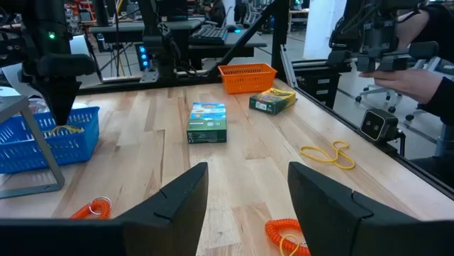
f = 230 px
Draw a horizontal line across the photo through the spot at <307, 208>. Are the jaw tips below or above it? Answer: Above.
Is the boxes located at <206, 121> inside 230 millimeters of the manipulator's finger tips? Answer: No.
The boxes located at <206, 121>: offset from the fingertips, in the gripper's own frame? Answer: 54 millimeters left / 80 millimeters down / 324 millimeters forward.
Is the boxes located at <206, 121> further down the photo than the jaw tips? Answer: No.
